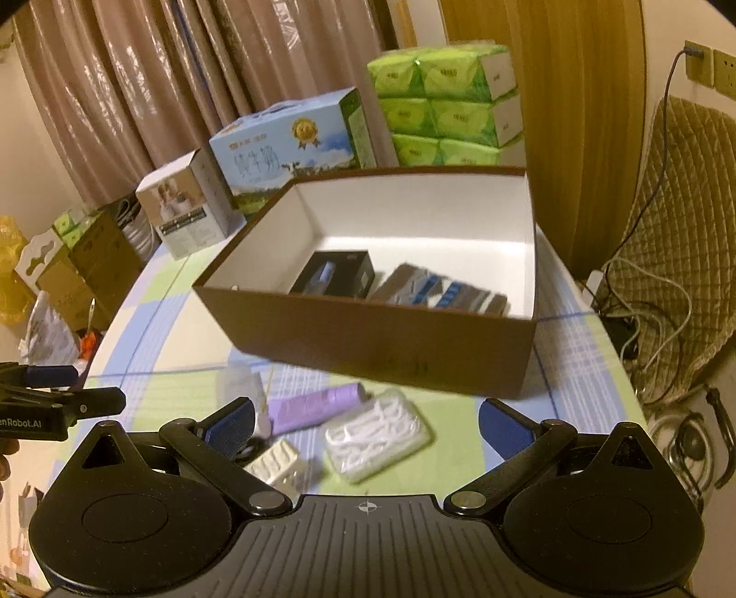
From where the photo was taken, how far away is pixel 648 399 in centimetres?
51.9

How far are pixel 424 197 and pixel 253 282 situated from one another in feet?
0.833

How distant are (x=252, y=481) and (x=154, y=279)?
2.378ft

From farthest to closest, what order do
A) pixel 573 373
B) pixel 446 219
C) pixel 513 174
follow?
pixel 446 219
pixel 513 174
pixel 573 373

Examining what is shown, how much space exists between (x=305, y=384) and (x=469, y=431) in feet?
0.604

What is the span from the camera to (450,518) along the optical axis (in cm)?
5.2

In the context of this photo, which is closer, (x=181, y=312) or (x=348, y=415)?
(x=348, y=415)

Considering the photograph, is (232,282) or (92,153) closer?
(232,282)

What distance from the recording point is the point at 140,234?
134.3 cm

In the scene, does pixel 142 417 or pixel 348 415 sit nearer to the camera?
pixel 348 415

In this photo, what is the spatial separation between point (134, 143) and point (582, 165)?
176.6 centimetres

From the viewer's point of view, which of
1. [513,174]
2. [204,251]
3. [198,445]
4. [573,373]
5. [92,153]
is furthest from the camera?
[92,153]

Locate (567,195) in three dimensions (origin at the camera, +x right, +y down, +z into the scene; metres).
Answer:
(0.494, -0.304, 0.707)

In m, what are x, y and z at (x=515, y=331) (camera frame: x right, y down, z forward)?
(0.104, 0.008, 0.226)

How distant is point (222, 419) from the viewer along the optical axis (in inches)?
3.99

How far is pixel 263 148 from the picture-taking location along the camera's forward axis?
54.6 cm

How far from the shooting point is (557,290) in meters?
0.372

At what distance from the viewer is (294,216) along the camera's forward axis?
504 millimetres

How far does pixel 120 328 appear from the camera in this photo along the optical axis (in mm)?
550

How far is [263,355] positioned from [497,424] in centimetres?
34.0

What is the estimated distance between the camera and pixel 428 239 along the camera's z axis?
1.599ft

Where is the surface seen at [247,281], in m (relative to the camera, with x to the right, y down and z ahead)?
(-0.155, -0.049, 0.428)

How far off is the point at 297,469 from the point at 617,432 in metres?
0.260
